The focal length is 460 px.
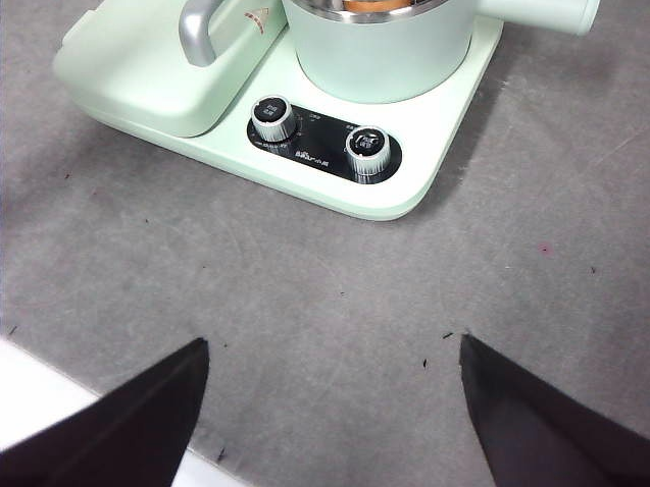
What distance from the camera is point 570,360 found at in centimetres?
32.6

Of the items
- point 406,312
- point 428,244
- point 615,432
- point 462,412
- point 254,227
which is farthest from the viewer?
point 254,227

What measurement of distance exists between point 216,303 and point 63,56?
257mm

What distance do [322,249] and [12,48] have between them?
0.490 metres

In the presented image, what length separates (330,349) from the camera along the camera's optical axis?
13.95 inches

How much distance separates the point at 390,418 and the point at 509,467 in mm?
245

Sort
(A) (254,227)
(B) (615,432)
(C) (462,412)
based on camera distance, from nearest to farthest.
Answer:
1. (B) (615,432)
2. (C) (462,412)
3. (A) (254,227)

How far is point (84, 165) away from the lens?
0.472 m

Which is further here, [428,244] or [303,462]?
[428,244]

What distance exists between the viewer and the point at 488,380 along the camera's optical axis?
3.97 inches

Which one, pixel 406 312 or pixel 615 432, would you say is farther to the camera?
pixel 406 312

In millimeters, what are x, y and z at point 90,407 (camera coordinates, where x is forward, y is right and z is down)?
(88, -44, 31)

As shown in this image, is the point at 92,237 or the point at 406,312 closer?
the point at 406,312

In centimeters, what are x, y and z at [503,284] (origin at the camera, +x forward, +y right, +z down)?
(35.7, 13.9, 3.2)

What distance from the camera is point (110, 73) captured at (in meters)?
0.393

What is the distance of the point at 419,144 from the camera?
1.176ft

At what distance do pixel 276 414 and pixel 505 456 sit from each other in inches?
10.51

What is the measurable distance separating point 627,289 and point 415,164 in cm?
18.3

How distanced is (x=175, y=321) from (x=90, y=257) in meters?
0.110

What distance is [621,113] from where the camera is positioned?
0.408m

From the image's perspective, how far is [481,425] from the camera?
0.107 meters

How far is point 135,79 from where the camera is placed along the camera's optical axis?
1.263ft

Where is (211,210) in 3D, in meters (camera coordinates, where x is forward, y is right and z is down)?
(0.426, -0.104, -0.031)
